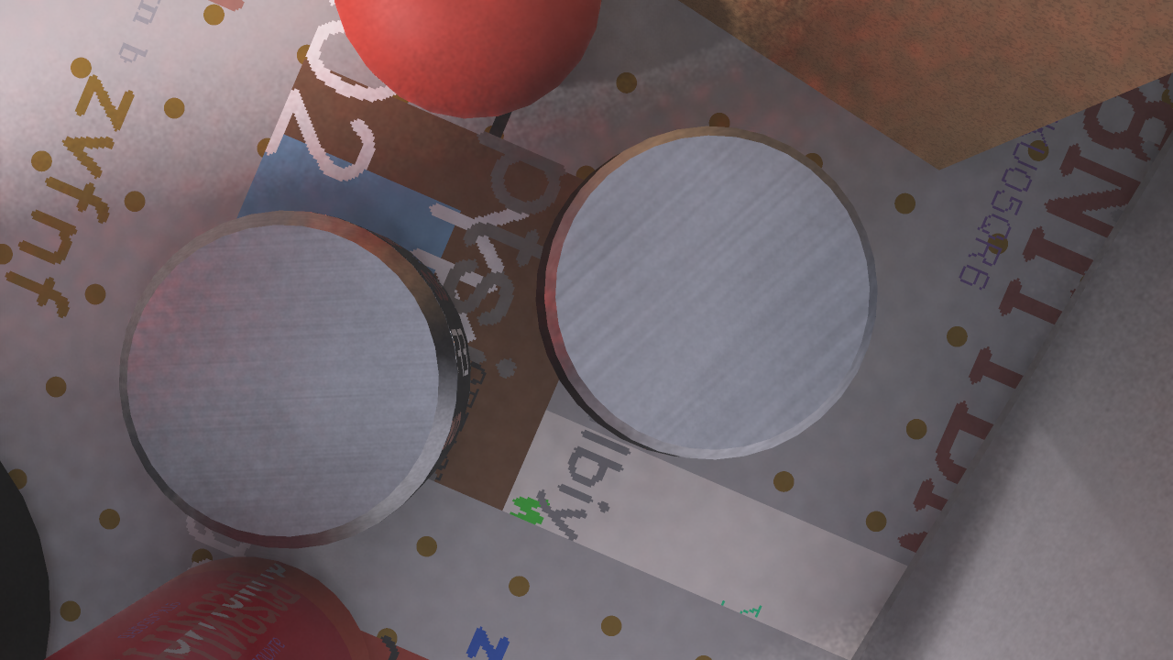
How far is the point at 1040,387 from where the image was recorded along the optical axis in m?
0.239

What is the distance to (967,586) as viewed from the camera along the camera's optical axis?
0.207 metres

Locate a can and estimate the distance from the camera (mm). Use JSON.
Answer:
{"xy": [293, 378], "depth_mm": 225}

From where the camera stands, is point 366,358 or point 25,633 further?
point 25,633

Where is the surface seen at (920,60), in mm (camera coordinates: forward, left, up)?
(206, -75, 61)

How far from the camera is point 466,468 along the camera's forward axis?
0.855 feet

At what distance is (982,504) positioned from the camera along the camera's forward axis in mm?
229

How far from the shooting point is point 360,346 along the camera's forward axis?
225 millimetres

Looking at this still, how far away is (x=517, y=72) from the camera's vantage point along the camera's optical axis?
0.701ft

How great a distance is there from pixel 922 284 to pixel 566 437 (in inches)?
4.34

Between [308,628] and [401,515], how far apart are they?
42mm

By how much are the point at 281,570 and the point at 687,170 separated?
0.165m

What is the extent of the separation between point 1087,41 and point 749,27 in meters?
0.100

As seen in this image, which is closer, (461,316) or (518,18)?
(518,18)

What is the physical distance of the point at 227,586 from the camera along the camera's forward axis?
22.9 cm

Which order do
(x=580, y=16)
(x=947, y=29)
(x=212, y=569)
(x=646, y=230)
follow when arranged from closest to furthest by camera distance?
(x=646, y=230)
(x=947, y=29)
(x=580, y=16)
(x=212, y=569)

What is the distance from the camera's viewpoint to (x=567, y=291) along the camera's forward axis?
0.157 m

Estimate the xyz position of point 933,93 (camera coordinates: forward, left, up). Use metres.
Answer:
(0.217, -0.083, 0.056)
